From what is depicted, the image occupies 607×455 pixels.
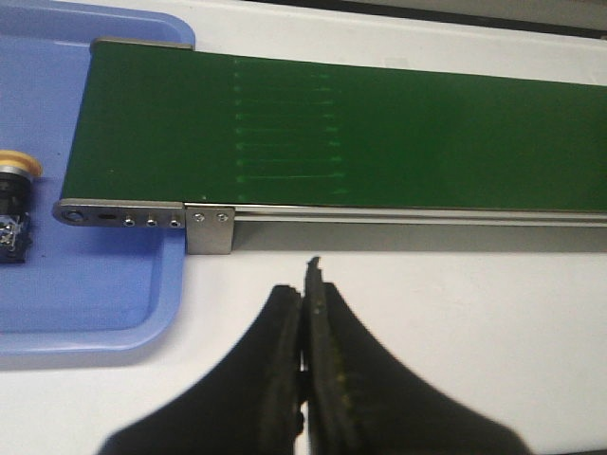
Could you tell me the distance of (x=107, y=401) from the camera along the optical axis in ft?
0.977

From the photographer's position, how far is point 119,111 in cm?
34.0

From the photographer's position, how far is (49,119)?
1.330ft

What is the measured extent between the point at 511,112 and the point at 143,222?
0.322 meters

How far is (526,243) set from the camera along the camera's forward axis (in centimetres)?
43.1

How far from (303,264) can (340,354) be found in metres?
0.301

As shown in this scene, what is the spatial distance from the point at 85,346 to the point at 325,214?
177 mm

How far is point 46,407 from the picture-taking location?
28.9cm

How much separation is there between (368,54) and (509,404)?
0.381m

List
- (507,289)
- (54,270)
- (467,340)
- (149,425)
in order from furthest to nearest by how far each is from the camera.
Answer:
(507,289) → (467,340) → (54,270) → (149,425)

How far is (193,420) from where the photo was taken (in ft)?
0.204

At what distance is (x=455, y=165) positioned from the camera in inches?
14.63

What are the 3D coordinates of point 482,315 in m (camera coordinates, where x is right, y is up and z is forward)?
(0.147, -0.090, 0.386)

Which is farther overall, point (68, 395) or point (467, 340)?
point (467, 340)

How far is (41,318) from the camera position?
0.318 m

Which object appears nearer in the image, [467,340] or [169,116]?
[169,116]

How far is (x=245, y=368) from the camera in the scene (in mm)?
78

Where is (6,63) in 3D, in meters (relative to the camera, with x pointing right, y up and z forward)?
(-0.273, 0.130, 0.429)

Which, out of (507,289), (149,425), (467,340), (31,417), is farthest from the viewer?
(507,289)

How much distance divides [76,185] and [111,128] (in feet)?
0.172

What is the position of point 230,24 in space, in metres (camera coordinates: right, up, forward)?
(-0.082, 0.204, 0.524)

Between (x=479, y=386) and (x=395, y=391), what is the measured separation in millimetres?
327

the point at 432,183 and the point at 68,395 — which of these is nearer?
the point at 68,395
